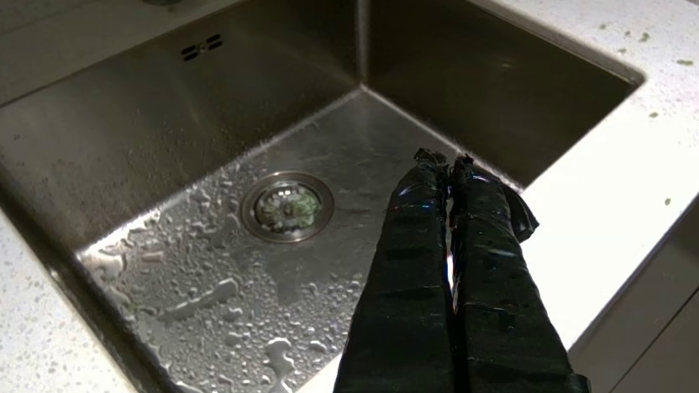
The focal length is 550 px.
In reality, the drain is 11.3 centimeters wide.
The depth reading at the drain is 67.9 centimeters.
